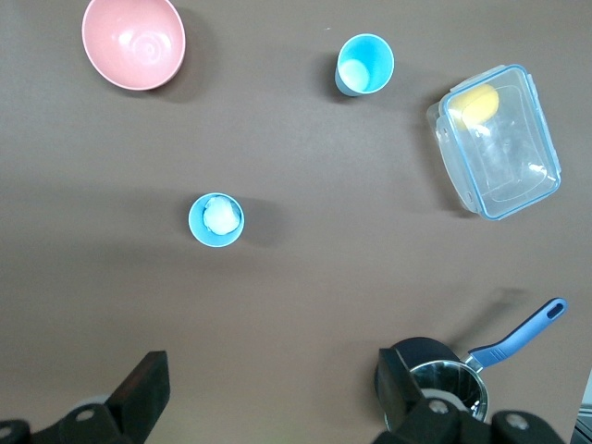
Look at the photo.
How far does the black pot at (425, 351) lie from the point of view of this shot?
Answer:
0.59 meters.
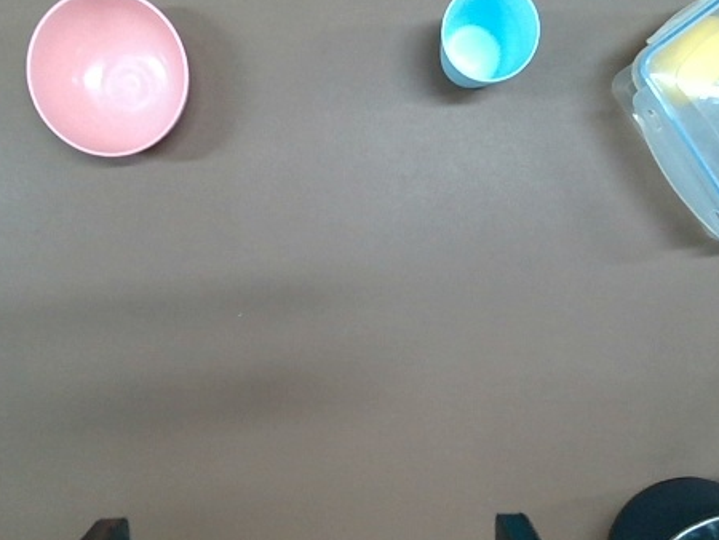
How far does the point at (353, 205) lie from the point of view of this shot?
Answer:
0.58 meters.
